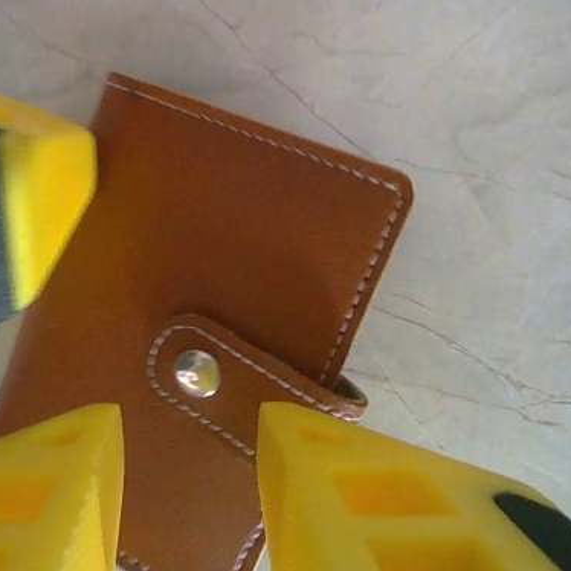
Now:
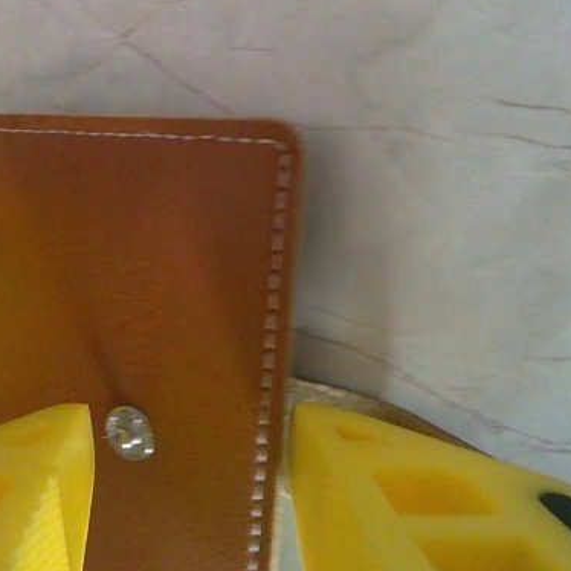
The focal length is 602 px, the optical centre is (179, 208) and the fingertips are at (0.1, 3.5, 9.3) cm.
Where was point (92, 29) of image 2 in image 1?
[243, 60]
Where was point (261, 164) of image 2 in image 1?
[380, 201]
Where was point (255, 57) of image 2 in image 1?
[384, 109]
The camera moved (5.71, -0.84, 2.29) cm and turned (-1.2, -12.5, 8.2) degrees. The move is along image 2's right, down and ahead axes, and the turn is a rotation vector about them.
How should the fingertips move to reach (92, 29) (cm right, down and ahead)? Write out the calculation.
Match in image 1: (243, 60)
Lens distortion: small
Corrected for the turn = (243, 60) rotated by (1.2, 12.5, -8.2) degrees = (357, 22)
Parallax in x = 357 - 92 = 265 px
Pixels from centre = 357 - 179 = 178 px
Depth = (focal length * move right - pixels from centre * move ahead) / parallax = (602 * 5.71 - 178 * 2.29) / 265 = (3437.42 - 407.62) / 265 = 3029.8 / 265 = 11.4 cm
Right of the camera = (x - centre x) * depth / focal length = (92 - 179) * 11.4 / 602 = -1.6 cm
Down from the camera = (y - centre y) * depth / focal length = (29 - 208) * 11.4 / 602 = -3.4 cm
Offset = (right, down, depth) - fingertips = (-1.6, -3.4, 11.4) - (0.1, 3.5, 9.3) = (-1.7, -6.9, 2.1) cm
Between the fingers? no
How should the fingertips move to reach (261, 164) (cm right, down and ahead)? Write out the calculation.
Match in image 1: (380, 201)
Lens distortion: small
Corrected for the turn = (380, 201) rotated by (1.2, 12.5, -8.2) degrees = (536, 145)
Parallax in x = 536 - 261 = 275 px
Pixels from centre = 536 - 179 = 357 px
Depth = (focal length * move right - pixels from centre * move ahead) / parallax = (602 * 5.71 - 357 * 2.29) / 275 = (3437.42 - 817.53) / 275 = 2619.89 / 275 = 9.5 cm
Right of the camera = (x - centre x) * depth / focal length = (261 - 179) * 9.5 / 602 = 1.3 cm
Down from the camera = (y - centre y) * depth / focal length = (164 - 208) * 9.5 / 602 = -0.7 cm
Offset = (right, down, depth) - fingertips = (1.3, -0.7, 9.5) - (0.1, 3.5, 9.3) = (1.2, -4.2, 0.2) cm
Between the fingers? no
